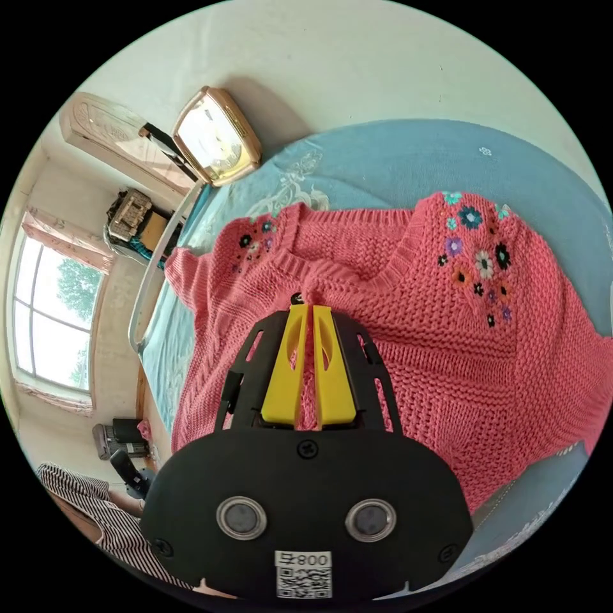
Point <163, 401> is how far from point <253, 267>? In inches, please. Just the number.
19.1
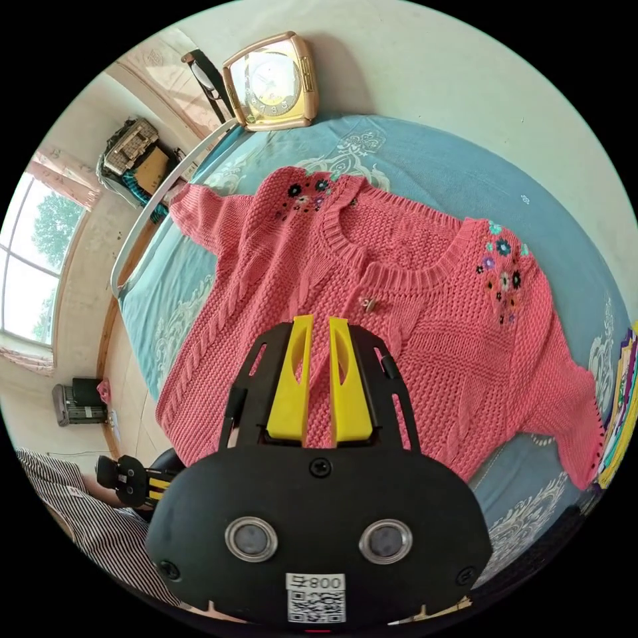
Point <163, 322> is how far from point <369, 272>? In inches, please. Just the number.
18.0
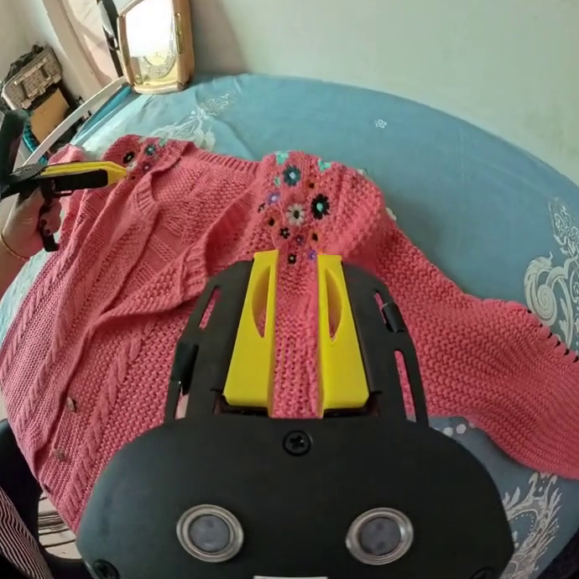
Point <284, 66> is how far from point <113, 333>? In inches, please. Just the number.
26.1
